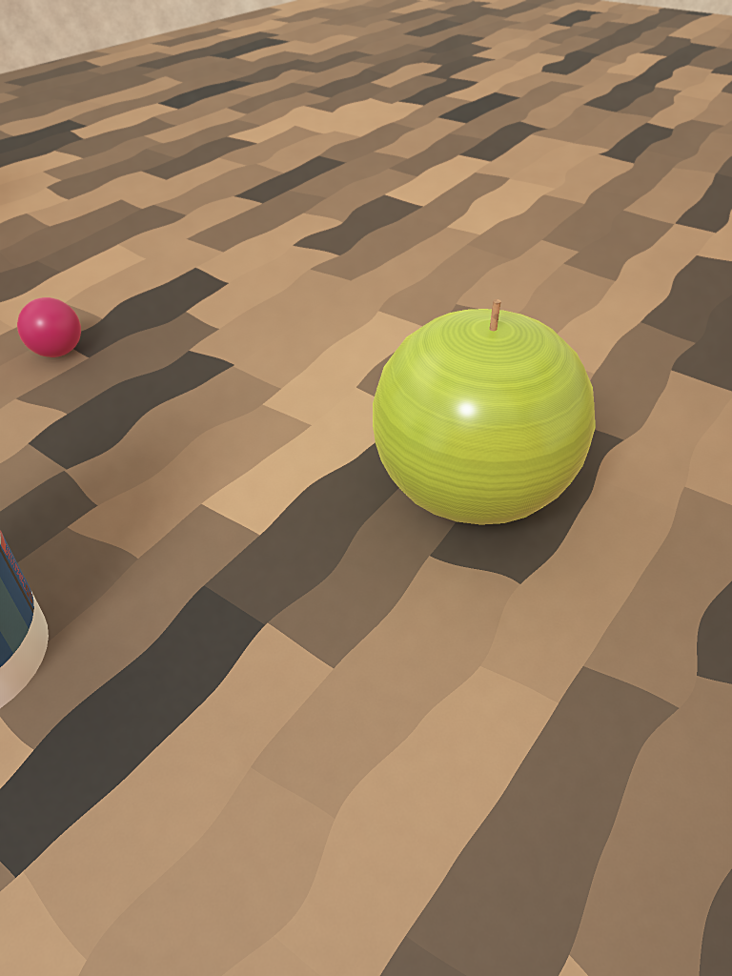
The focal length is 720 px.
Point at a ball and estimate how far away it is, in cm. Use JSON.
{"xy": [49, 327], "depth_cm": 33.8}
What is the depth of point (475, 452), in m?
0.226
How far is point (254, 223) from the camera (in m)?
0.472
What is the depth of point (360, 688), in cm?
22.3
